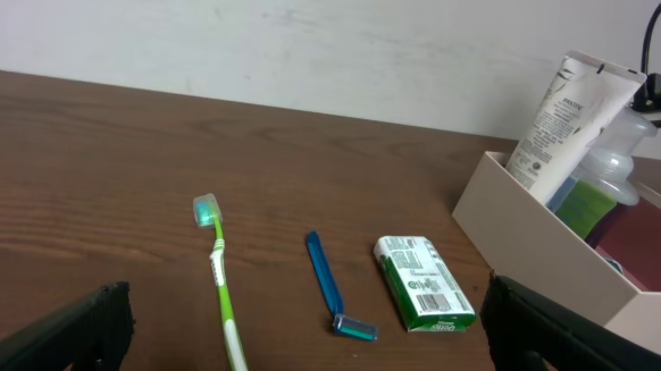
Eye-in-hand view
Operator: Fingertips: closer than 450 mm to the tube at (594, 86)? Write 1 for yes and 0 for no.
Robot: 1
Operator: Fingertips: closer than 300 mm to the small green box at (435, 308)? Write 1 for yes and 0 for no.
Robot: 1
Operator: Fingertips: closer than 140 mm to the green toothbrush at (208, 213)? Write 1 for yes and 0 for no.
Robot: 0
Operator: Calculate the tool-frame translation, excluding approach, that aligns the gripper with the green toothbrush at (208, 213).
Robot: left by 86 mm; down by 118 mm
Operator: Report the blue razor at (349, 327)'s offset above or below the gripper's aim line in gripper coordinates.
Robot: down by 155 mm
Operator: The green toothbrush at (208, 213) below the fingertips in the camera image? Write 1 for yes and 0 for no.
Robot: 0
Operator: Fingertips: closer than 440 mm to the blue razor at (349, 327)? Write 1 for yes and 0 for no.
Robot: 1
